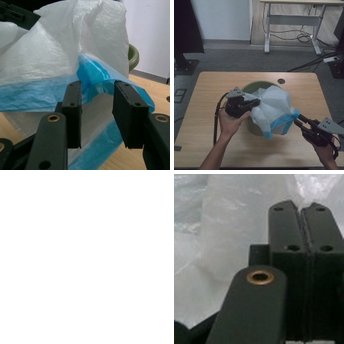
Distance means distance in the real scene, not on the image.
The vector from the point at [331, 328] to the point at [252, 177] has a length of 0.084 m.
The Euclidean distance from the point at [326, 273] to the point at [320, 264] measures 0.003 m.
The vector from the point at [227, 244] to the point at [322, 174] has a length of 0.057 m.
